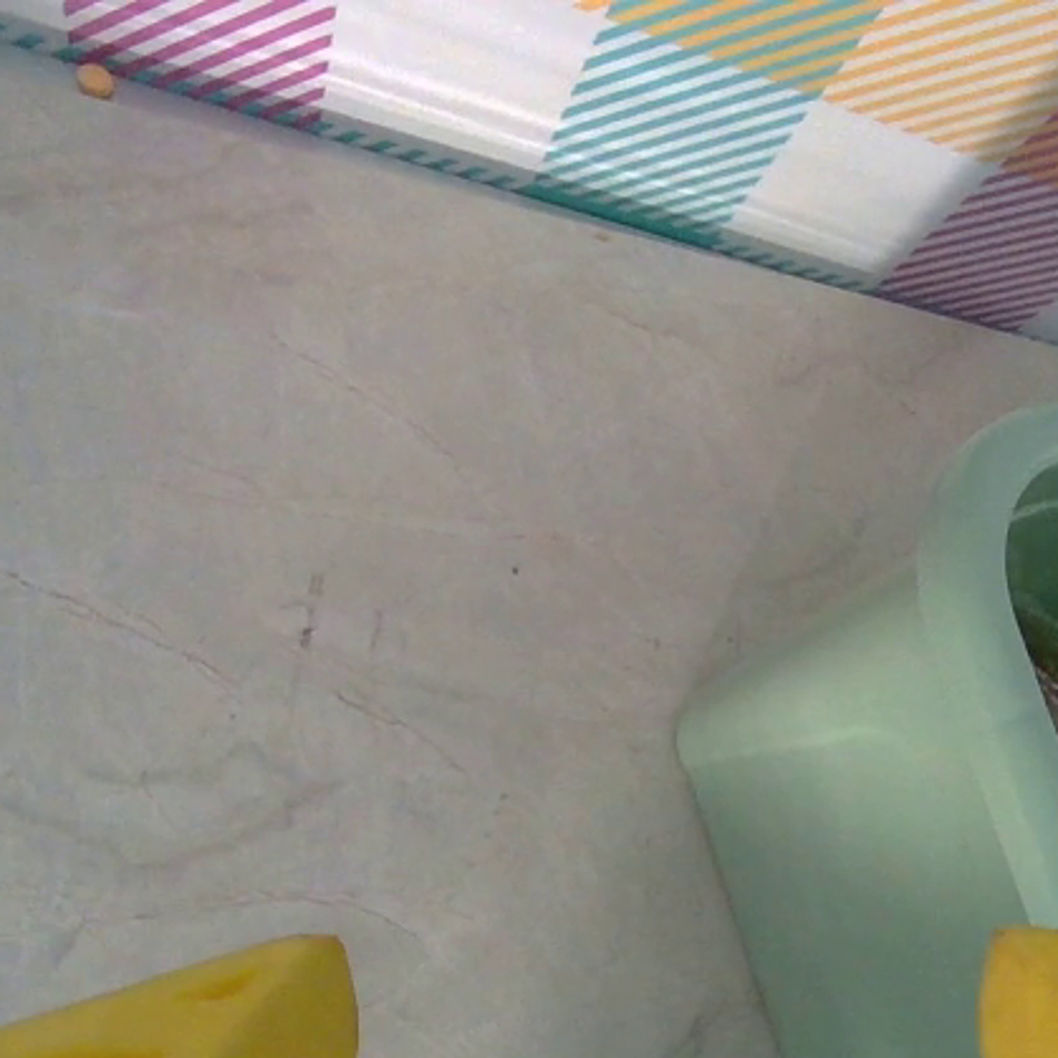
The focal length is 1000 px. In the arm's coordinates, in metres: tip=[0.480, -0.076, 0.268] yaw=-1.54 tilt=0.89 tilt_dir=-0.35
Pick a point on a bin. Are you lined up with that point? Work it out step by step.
Bin: at (874, 859)
Spot straight below the gripper: (331, 974)
Error right in the image: about 0.110 m
Error up in the image: about 0.026 m
Image right, in the arm's axes = (cos(yaw), sin(yaw)) = (cos(-1.54), sin(-1.54)) = (0.031, -1.000)
Image up, in the arm's axes = (-sin(yaw), cos(yaw)) = (1.000, 0.031)
Move = error right * image right + error up * image up = 0.110 * (0.031, -1.000) + 0.026 * (1.000, 0.031) = (0.029, -0.109) m
Goal = tip + move = (0.480, -0.076) + (0.029, -0.109) = (0.509, -0.185) m
Distance to move = sqrt(0.029^2 + (-0.109)^2) = 0.113 m
Lined up (within 0.02 m)? 0.113 >= 0.02, so no
